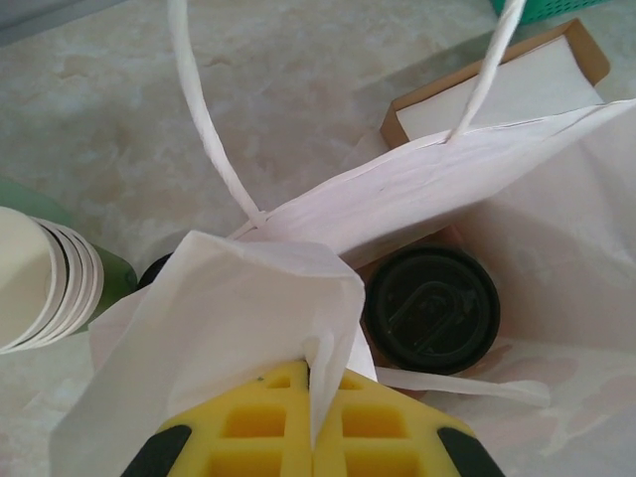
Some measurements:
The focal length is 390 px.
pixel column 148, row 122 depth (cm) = 41.1
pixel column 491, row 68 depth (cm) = 10.1
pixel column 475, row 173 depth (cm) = 19.1
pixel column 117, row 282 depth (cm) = 32.0
